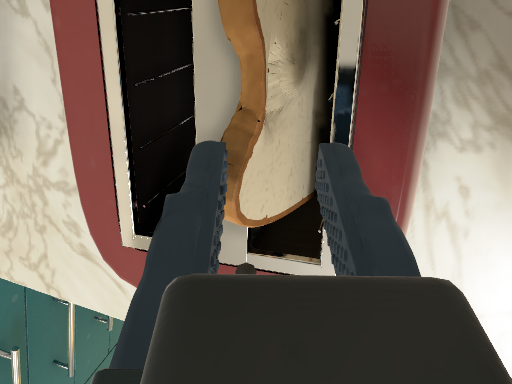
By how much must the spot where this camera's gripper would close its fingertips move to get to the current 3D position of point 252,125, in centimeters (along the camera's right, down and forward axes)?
(-0.7, -1.4, 0.3)

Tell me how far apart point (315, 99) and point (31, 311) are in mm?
795

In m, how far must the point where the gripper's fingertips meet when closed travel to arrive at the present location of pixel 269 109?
0.027

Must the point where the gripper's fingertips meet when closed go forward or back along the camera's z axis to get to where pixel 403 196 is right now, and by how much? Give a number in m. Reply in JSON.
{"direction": "forward", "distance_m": 0.022}

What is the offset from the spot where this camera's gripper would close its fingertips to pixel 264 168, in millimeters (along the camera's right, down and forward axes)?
(-2, 1, 17)

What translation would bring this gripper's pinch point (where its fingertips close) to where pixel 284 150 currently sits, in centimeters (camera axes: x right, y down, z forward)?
(0.6, -0.7, 2.7)

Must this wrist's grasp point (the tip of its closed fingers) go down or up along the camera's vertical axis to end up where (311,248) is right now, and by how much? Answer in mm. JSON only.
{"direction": "down", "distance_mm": 35}

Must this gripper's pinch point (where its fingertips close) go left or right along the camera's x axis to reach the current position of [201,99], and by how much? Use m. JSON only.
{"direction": "left", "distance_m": 0.027}

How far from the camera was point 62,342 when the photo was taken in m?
0.982

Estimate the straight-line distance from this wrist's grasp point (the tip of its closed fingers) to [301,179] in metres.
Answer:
0.049

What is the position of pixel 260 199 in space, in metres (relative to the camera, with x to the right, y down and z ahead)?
(0.002, 0.003, 0.189)

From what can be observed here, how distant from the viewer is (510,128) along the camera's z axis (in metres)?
0.346

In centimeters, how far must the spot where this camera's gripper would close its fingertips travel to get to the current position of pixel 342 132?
3.4

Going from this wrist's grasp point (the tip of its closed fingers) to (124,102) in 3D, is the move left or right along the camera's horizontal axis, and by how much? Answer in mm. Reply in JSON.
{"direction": "left", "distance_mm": 61}

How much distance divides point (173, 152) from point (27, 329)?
73.1 cm

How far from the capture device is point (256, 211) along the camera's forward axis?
189 mm

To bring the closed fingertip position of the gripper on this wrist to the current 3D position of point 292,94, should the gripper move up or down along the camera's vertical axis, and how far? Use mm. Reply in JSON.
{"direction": "up", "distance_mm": 29}

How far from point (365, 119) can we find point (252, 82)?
0.149 ft

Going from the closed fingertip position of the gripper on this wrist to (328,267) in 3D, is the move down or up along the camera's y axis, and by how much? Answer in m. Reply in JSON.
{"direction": "down", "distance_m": 0.042}

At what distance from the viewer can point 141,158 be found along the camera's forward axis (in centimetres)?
22.7
